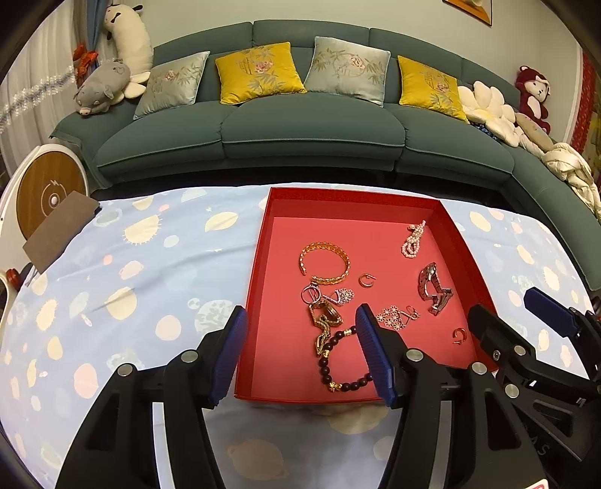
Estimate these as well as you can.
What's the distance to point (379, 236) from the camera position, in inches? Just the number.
11.9
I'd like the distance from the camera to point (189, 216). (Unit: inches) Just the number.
12.6
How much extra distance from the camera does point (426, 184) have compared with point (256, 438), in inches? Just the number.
35.3
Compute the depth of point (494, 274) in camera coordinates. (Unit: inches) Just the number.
10.1
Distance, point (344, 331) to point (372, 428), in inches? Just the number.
3.8
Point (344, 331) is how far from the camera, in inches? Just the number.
8.2
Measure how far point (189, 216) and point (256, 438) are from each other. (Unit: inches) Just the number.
11.9
